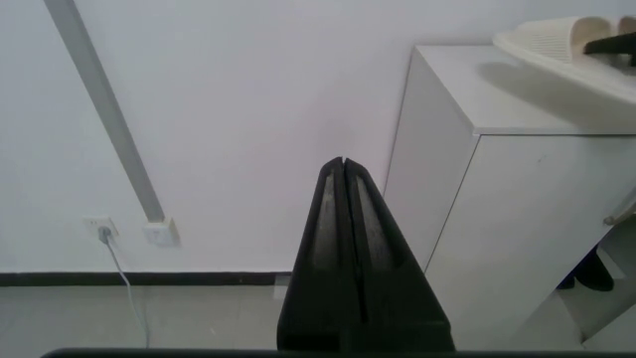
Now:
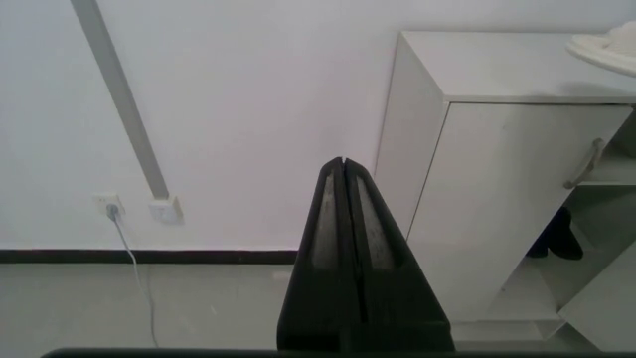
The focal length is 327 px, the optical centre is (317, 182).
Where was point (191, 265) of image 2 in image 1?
[188, 287]
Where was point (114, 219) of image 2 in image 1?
[107, 242]
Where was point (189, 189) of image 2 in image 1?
[185, 211]
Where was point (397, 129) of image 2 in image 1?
[410, 152]
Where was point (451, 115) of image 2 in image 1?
[481, 147]
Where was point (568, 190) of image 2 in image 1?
[609, 226]
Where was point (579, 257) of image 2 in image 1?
[610, 288]
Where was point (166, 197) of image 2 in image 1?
[161, 219]
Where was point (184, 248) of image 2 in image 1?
[181, 270]
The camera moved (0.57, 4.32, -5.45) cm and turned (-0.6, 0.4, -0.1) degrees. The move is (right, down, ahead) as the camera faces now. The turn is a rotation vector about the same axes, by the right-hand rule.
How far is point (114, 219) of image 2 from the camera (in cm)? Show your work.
Match in image 1: (107, 242)
Lens distortion: small
With the camera's turn undone = (107, 242) rotated by (0.6, -0.4, 0.1) degrees = (104, 238)
Shift in y = 238 - 219 = 19 px
Pixels from centre = 238 - 182 = 56 px
Depth = (focal length * move down - pixels from centre * move ahead) / shift = (327 * 4.32 - 56 * (-5.45)) / 19 = (1412.64 - (-305.2)) / 19 = 1717.84 / 19 = 90.4 cm
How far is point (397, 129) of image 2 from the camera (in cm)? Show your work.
Match in image 1: (410, 152)
Lens distortion: small
With the camera's turn undone = (410, 152) rotated by (0.6, -0.4, 0.1) degrees = (408, 149)
Shift in y = 149 - 129 = 20 px
Pixels from centre = 149 - 182 = -33 px
Depth = (focal length * move down - pixels from centre * move ahead) / shift = (327 * 4.32 - (-33) * (-5.45)) / 20 = (1412.64 - 179.85) / 20 = 1232.79 / 20 = 61.6 cm
